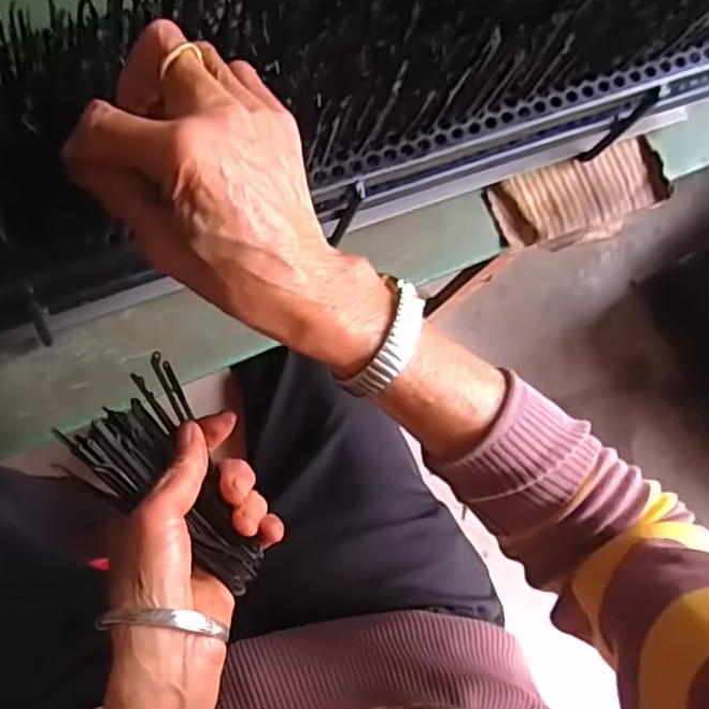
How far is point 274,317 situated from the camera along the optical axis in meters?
0.296

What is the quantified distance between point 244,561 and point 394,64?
11.20 inches

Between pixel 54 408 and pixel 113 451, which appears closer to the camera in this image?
pixel 113 451

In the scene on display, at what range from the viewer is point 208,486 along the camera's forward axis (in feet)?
1.050

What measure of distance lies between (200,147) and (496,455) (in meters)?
0.196

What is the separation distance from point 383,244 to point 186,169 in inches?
10.76

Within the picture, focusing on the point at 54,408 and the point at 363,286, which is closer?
the point at 363,286

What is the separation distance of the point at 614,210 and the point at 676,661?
0.390 meters

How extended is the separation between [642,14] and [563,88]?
2.00 inches

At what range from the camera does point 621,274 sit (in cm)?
134.1

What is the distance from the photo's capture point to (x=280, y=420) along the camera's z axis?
1.796 ft

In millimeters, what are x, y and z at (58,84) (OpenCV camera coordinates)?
(-156, -134, 346)

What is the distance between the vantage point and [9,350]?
420 millimetres

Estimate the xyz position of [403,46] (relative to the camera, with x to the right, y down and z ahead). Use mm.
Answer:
(20, -160, 408)

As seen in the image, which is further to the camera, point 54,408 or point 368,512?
point 368,512

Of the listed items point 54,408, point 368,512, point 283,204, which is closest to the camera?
point 283,204

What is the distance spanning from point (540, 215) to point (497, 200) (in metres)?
0.035

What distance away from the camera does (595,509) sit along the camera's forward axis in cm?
34.0

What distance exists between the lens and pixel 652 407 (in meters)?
1.294

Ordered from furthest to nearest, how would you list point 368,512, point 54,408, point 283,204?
point 368,512 → point 54,408 → point 283,204

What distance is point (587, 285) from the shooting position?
1.331 meters

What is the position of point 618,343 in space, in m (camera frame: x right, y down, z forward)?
(0.470, 0.005, 1.326)

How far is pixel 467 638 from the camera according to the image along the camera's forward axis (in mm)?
422
